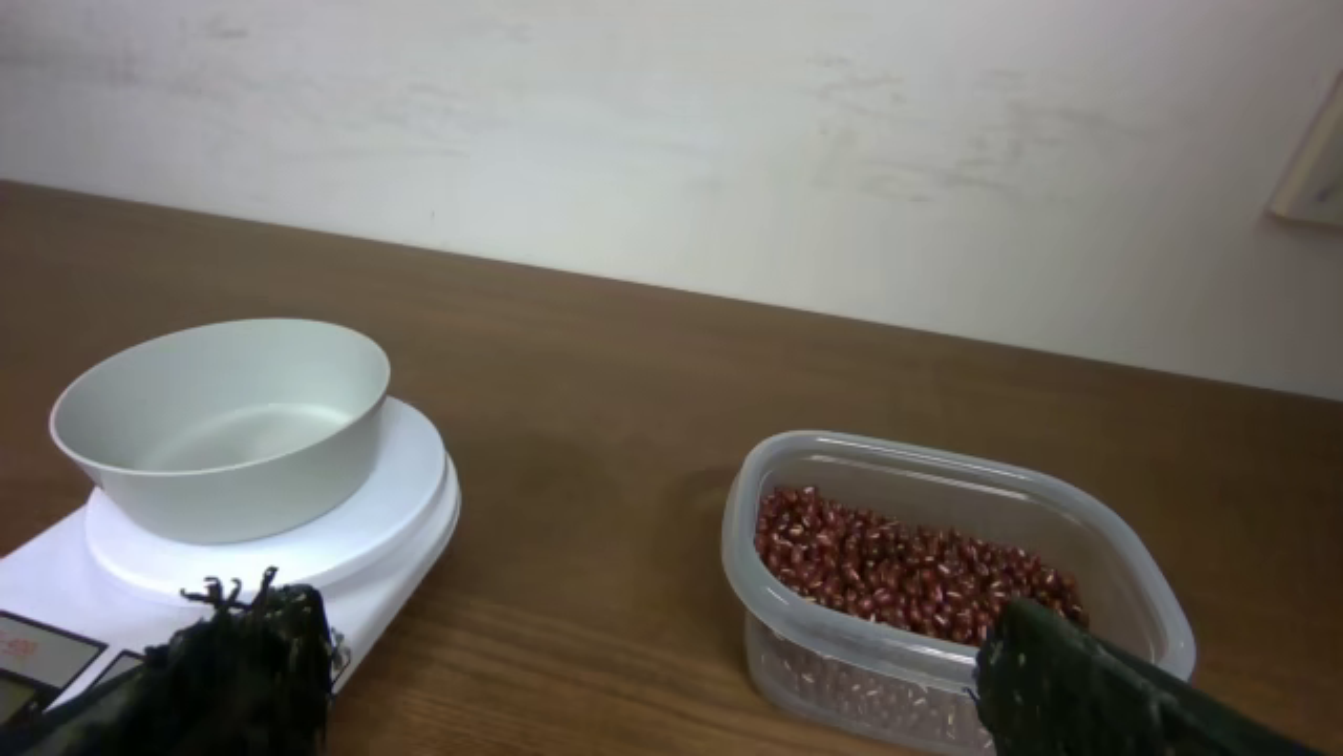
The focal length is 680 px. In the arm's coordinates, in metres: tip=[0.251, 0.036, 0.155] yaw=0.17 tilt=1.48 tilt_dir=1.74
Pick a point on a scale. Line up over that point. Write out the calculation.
Scale: pixel (95, 578)
Spot straight below the gripper: below the picture
Gap right in the picture ≈ -0.214 m
Gap up in the picture ≈ 0.123 m
Picture right, in the arm's axes = (cos(yaw), sin(yaw)) = (cos(0.17), sin(0.17)) = (0.986, 0.169)
Picture up, in the arm's axes = (-sin(yaw), cos(yaw)) = (-0.169, 0.986)
Move = gap right × picture right + gap up × picture up = -0.214 × (0.986, 0.169) + 0.123 × (-0.169, 0.986) = (-0.232, 0.085) m
Target = tip + move = (0.251, 0.036) + (-0.232, 0.085) = (0.019, 0.121) m
Distance to move = √((-0.232)² + 0.085²) = 0.247 m
Lined up already (within 0.02 m)? 0.247 ≥ 0.02, so no
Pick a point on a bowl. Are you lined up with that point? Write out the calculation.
Bowl: pixel (217, 423)
Spot straight below the gripper: below the picture
Gap right in the picture ≈ -0.208 m
Gap up in the picture ≈ 0.203 m
Picture right, in the arm's axes = (cos(yaw), sin(yaw)) = (cos(0.17), sin(0.17)) = (0.986, 0.169)
Picture up, in the arm's axes = (-sin(yaw), cos(yaw)) = (-0.169, 0.986)
Move = gap right × picture right + gap up × picture up = -0.208 × (0.986, 0.169) + 0.203 × (-0.169, 0.986) = (-0.239, 0.165) m
Target = tip + move = (0.251, 0.036) + (-0.239, 0.165) = (0.012, 0.201) m
Distance to move = √((-0.239)² + 0.165²) = 0.290 m
Lined up (within 0.02 m)? 0.290 ≥ 0.02, so no
